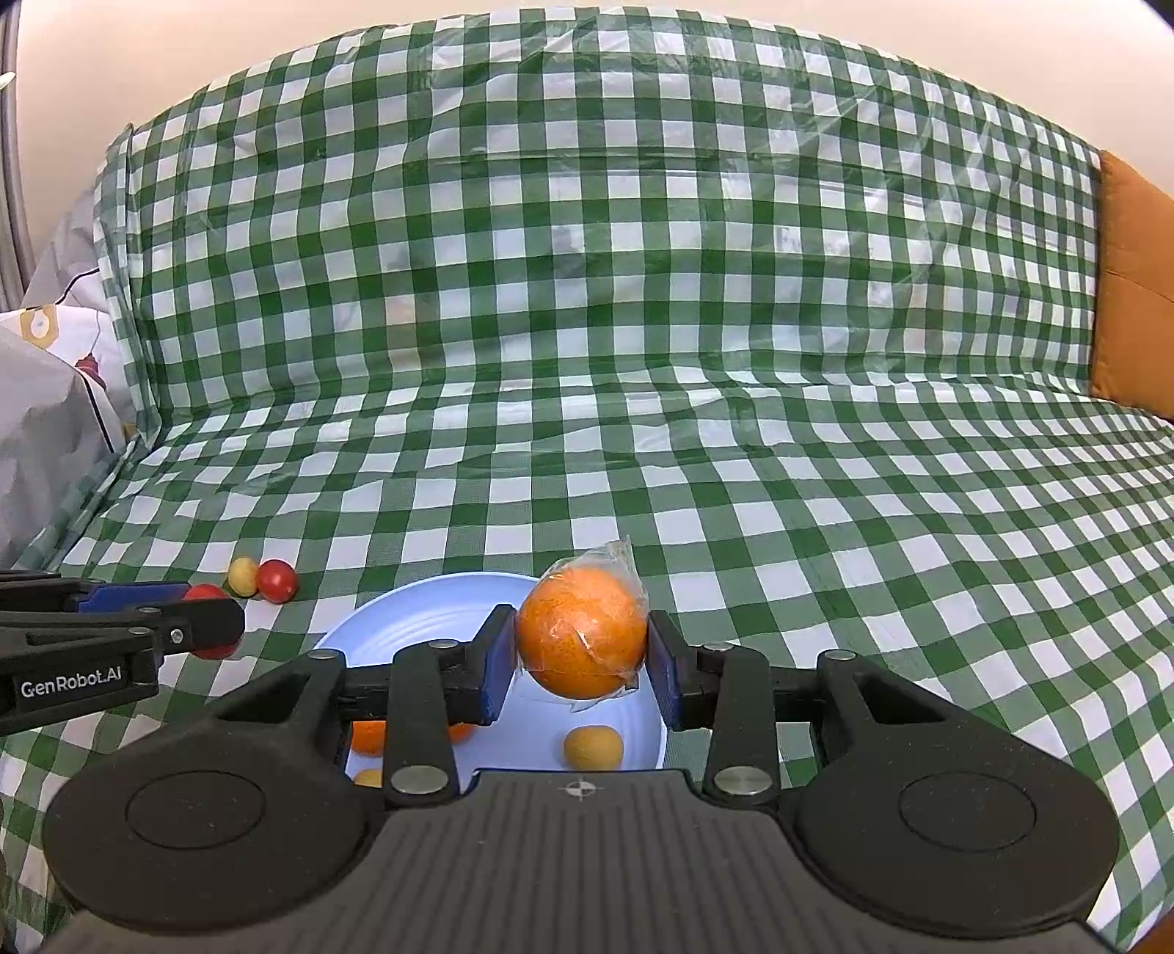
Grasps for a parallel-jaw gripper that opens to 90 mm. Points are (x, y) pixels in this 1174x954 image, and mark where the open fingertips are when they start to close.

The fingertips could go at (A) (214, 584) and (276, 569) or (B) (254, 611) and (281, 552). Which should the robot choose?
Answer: B

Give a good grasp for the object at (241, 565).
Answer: [[218, 577], [310, 581]]

